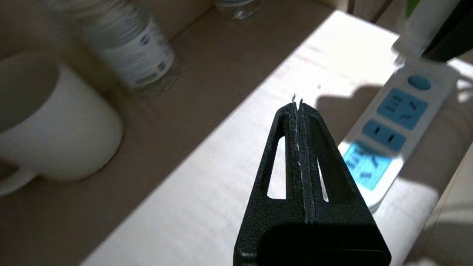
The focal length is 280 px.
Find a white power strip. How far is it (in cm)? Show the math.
Position in the image: (378, 144)
Edge pixels: (366, 109), (418, 143)
Apparent size = √((418 − 366)² + (143 − 109)²) = 62 px
Real size ≈ 5.5 cm
Depth = focal length × real size / apparent size = 280 × 5.5 / 62 = 24.8 cm
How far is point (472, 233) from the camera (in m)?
0.834
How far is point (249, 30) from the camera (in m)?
0.394
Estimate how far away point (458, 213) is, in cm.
87.3
